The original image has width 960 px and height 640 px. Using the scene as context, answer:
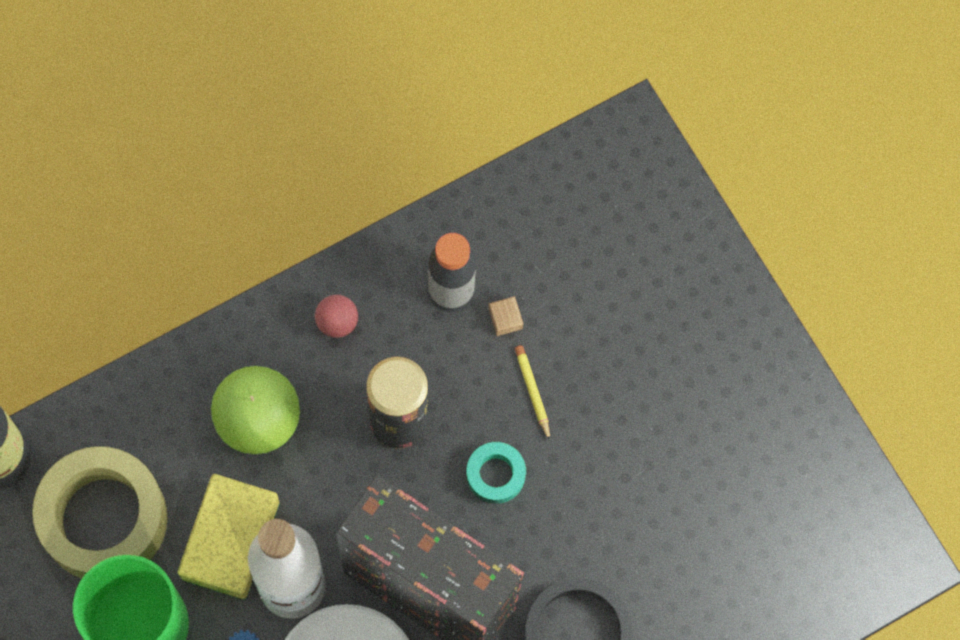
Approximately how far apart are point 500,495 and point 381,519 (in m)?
0.214

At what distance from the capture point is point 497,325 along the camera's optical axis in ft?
6.970

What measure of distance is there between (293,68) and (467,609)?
1.208 meters

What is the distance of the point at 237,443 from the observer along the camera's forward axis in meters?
2.053

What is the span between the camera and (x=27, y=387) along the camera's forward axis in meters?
2.787

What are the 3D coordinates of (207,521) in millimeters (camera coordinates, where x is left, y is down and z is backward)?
(246, 182, -2046)

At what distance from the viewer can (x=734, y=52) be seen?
9.628ft

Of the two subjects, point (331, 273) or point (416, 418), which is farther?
point (331, 273)

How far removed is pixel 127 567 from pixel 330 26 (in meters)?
1.111

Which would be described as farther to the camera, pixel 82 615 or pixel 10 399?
pixel 10 399

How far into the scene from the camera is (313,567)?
1929mm

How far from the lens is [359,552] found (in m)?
1.904

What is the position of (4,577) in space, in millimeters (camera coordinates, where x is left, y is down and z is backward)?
(433, 234, -2065)

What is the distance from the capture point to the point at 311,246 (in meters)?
2.847

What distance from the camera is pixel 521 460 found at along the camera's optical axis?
6.848 feet

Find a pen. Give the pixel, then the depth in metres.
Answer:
[532,389], 2.118 metres

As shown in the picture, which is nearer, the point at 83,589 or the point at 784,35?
the point at 83,589

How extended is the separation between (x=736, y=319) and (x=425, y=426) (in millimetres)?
315
